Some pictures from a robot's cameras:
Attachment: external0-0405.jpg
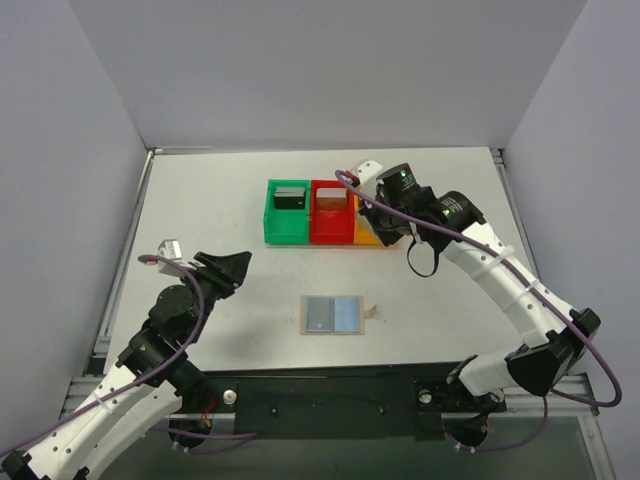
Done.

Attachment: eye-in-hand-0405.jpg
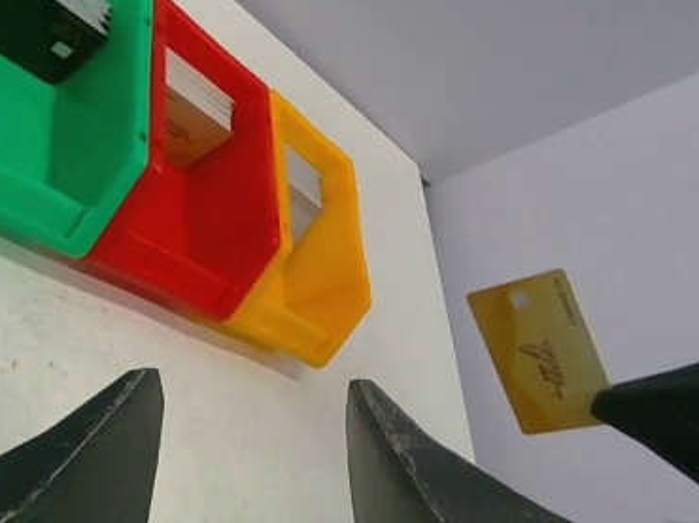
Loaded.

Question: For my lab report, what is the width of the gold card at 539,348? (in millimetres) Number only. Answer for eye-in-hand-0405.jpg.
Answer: 50

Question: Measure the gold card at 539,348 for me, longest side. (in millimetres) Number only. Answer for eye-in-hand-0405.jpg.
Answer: 79

